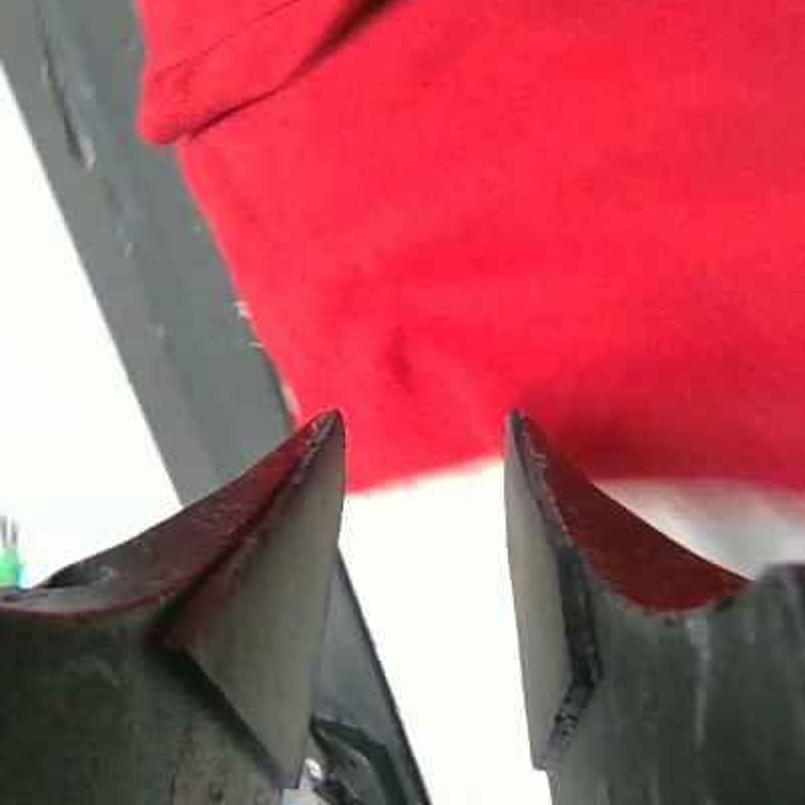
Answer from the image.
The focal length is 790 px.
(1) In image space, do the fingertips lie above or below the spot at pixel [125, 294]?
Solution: Below.
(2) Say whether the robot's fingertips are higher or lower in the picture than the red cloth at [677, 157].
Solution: Lower.
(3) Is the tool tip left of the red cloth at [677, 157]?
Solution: Yes.
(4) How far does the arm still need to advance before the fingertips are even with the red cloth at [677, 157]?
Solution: Roughly 3.3 cm.
